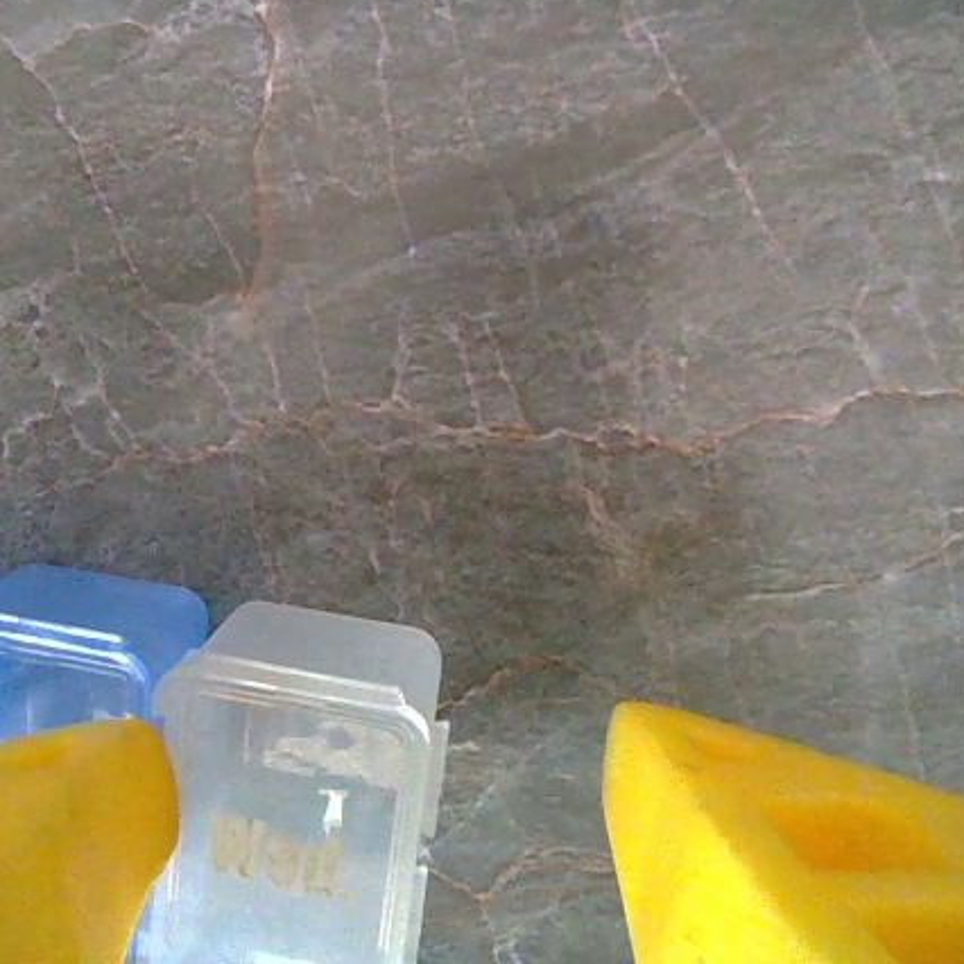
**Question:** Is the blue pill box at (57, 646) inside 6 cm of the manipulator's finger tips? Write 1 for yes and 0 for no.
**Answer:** 1

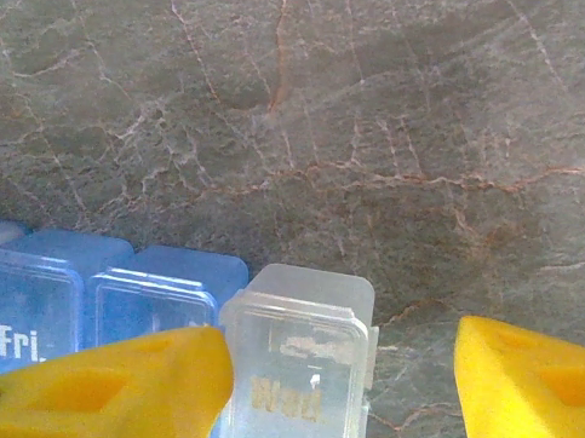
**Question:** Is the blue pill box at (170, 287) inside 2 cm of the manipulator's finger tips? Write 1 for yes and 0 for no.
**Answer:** 0

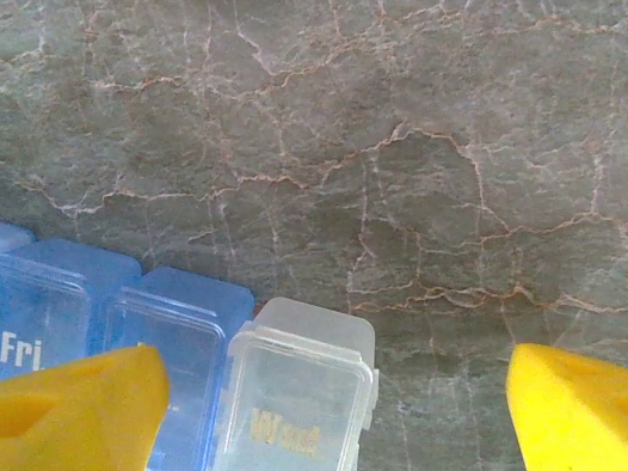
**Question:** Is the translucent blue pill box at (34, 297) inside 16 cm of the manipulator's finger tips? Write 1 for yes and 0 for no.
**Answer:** 1

